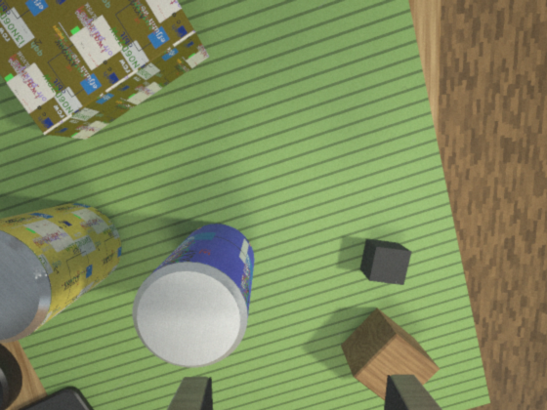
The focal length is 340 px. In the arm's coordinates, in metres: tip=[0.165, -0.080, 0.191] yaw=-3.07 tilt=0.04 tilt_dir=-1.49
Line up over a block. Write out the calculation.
Block: pixel (385, 262)
Going straight down, the gripper lands at: (279, 251)
Error right in the image ≈ 0.088 m
Error up in the image ≈ -0.001 m
Image right, in the arm's axes = (cos(yaw), sin(yaw)) = (cos(-3.07), sin(-3.07)) = (-0.997, -0.072)
Image up, in the arm's axes = (-sin(yaw), cos(yaw)) = (0.072, -0.997)
Move = error right × image right + error up × image up = 0.088 × (-0.997, -0.072) + (-0.001) × (0.072, -0.997) = (-0.088, -0.005) m
Goal = tip + move = (0.165, -0.080) + (-0.088, -0.005) = (0.077, -0.085) m
Length of the move = √((-0.088)² + (-0.005)²) = 0.088 m
Already lined up (within 0.02 m)? 0.088 ≥ 0.02, so no
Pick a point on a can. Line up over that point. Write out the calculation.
Can: pixel (197, 299)
Going straight down, the gripper lands at: (279, 251)
Error right in the image ≈ -0.050 m
Error up in the image ≈ 0.007 m, ignoring height (the point only appears below the landing spot because of the viewpoint)
Image right, in the arm's axes = (cos(yaw), sin(yaw)) = (cos(-3.07), sin(-3.07)) = (-0.997, -0.072)
Image up, in the arm's axes = (-sin(yaw), cos(yaw)) = (0.072, -0.997)
Move = error right × image right + error up × image up = -0.050 × (-0.997, -0.072) + 0.007 × (0.072, -0.997) = (0.050, -0.003) m
Goal = tip + move = (0.165, -0.080) + (0.050, -0.003) = (0.215, -0.083) m
Length of the move = √(0.050² + (-0.003)²) = 0.050 m
Already lined up (within 0.02 m)? 0.050 ≥ 0.02, so no
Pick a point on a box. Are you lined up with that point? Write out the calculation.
Box: pixel (83, 55)
Going straight down, the gripper lands at: (279, 251)
Error right in the image ≈ -0.130 m
Error up in the image ≈ 0.149 m
Image right, in the arm's axes = (cos(yaw), sin(yaw)) = (cos(-3.07), sin(-3.07)) = (-0.997, -0.072)
Image up, in the arm's axes = (-sin(yaw), cos(yaw)) = (0.072, -0.997)
Move = error right × image right + error up × image up = -0.130 × (-0.997, -0.072) + 0.149 × (0.072, -0.997) = (0.140, -0.139) m
Goal = tip + move = (0.165, -0.080) + (0.140, -0.139) = (0.305, -0.219) m
Length of the move = √(0.140² + (-0.139)²) = 0.197 m
Lined up (within 0.02 m)? 0.197 ≥ 0.02, so no
